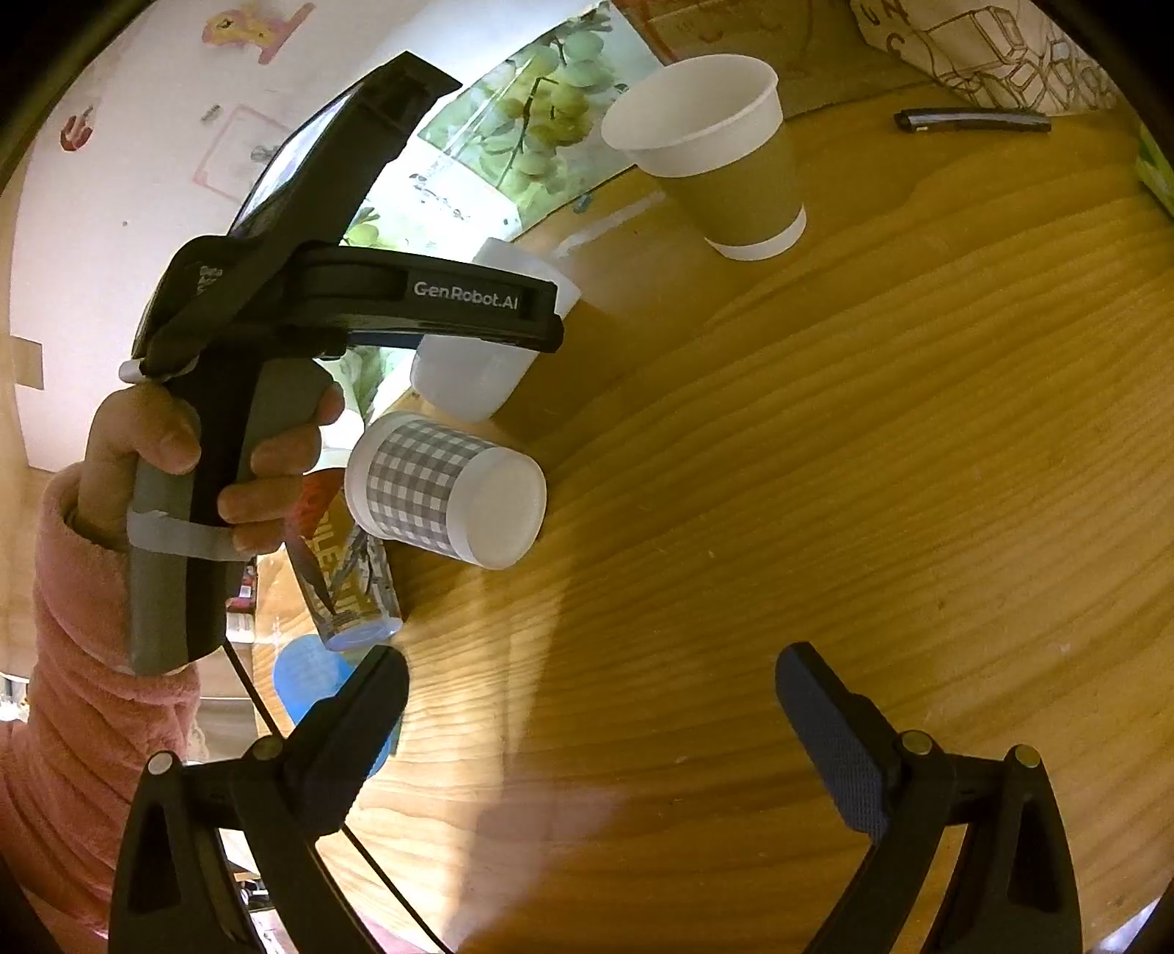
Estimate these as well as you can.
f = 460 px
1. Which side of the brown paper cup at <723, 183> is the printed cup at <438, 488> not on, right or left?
Right.
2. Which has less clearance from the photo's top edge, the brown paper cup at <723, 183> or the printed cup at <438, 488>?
The brown paper cup.
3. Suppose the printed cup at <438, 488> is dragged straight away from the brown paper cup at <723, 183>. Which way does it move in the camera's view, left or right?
Left.
